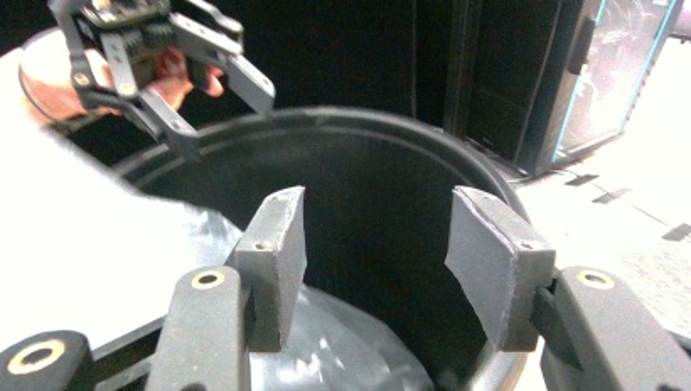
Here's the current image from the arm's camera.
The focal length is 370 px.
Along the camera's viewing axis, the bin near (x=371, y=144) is 272 mm out.
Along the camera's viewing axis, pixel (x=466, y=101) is 1582 mm out.
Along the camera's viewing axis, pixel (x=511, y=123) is 1486 mm out.
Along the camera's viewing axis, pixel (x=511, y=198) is 182 mm out.
